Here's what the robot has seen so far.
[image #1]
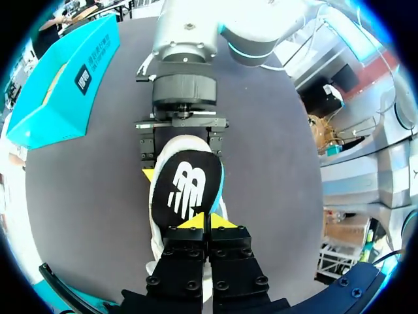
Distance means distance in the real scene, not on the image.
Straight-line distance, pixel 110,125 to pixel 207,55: 22.8 centimeters.
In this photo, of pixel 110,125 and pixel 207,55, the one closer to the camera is pixel 207,55.
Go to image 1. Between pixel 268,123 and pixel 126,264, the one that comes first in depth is pixel 126,264.
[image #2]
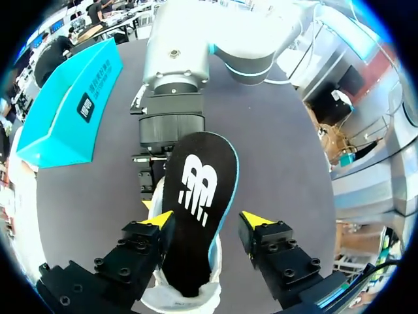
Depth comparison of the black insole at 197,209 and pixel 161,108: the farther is pixel 161,108.
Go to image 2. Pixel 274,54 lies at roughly 15.8 centimeters from the camera.
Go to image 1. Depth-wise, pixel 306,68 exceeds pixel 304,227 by 81.8 centimeters.
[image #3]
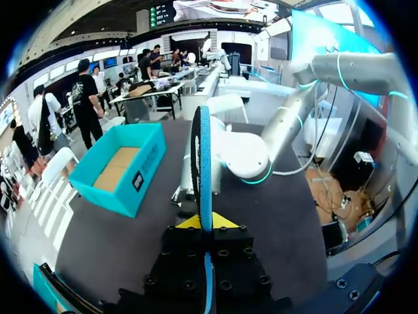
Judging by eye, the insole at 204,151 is 8.5 centimeters from the camera.
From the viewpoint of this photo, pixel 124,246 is 30.3 centimeters away.
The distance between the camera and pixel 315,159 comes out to 153.6 centimeters.
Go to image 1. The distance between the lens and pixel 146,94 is 26.0 centimeters.
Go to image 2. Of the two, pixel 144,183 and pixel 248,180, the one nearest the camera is pixel 144,183.
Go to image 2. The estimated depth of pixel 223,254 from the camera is 21.4 centimeters.
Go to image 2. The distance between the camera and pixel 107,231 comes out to 19.6 centimeters.
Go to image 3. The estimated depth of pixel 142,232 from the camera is 34.8 centimeters.
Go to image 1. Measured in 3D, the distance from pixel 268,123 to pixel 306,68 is 168.3 centimeters.
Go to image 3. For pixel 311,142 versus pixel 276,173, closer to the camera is pixel 276,173.
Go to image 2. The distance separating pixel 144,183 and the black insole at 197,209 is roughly 11.4 centimeters.
